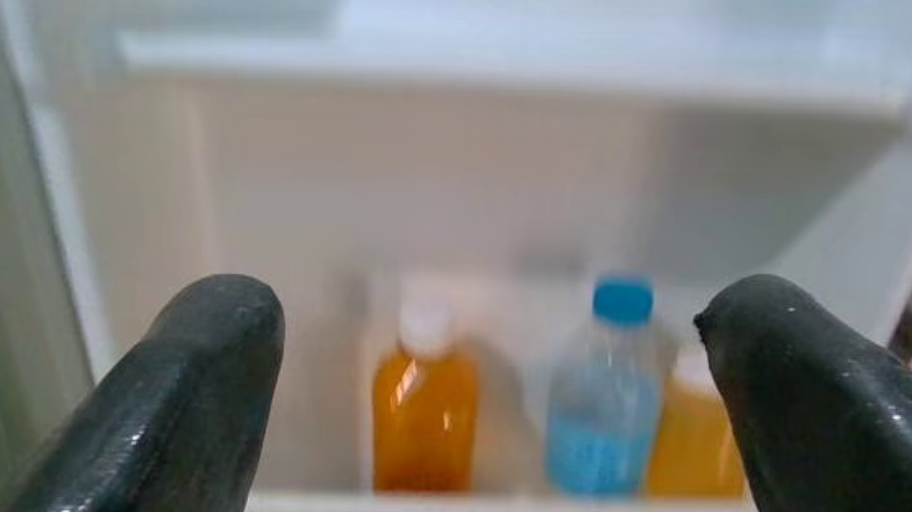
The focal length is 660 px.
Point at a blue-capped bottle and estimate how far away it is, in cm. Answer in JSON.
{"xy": [606, 389], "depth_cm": 33.0}
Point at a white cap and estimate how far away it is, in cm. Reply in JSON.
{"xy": [427, 319], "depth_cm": 33.0}
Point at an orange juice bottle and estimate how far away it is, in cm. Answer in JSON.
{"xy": [427, 393], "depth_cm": 33.7}
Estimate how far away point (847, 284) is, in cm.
29.8
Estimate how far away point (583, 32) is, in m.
0.278
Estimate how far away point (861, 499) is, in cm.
6.7
